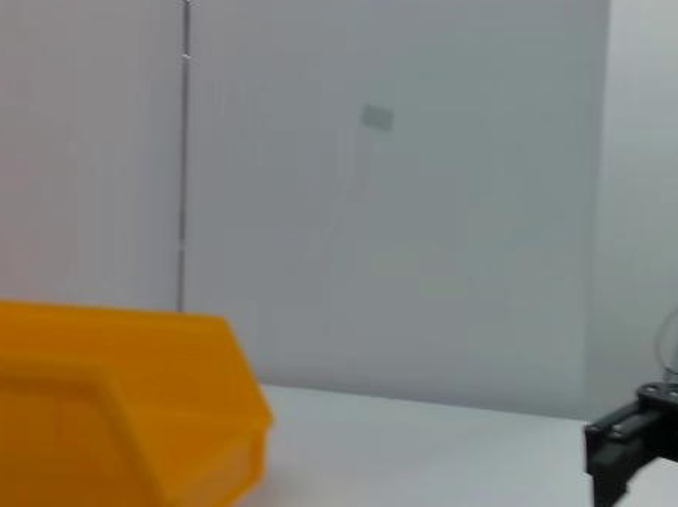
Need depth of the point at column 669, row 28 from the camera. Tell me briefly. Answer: That's 87.7 inches.
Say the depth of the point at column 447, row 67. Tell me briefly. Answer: The point at column 447, row 67 sits about 33.7 inches away.
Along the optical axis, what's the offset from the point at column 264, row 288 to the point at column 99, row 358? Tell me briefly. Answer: Close to -13.8 inches.
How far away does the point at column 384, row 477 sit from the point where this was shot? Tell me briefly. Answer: Maybe 25.2 inches.
